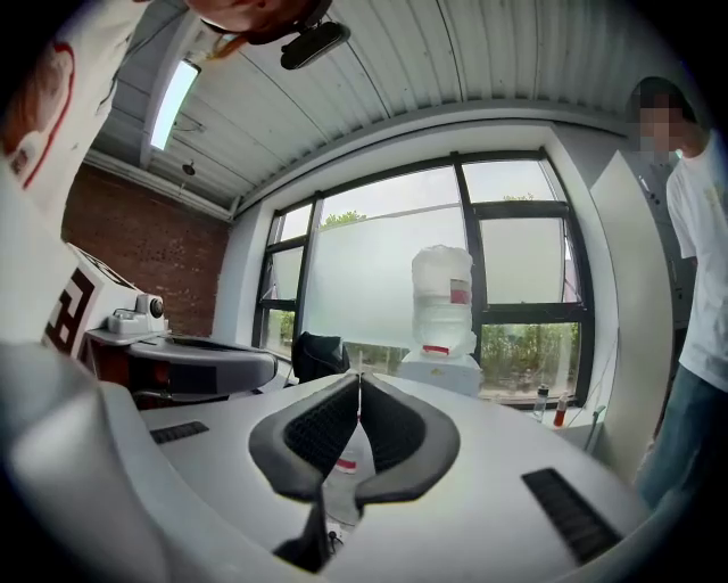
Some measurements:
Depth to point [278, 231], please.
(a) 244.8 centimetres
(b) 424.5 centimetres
a
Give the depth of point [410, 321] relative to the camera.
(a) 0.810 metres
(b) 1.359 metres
b
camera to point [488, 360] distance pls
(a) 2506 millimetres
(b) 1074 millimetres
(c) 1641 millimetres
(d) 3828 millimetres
b
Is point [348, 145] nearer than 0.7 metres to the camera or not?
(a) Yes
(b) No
b
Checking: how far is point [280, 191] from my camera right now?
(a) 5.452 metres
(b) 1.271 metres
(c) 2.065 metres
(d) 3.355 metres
c
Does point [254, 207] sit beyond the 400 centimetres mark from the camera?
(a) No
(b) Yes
a
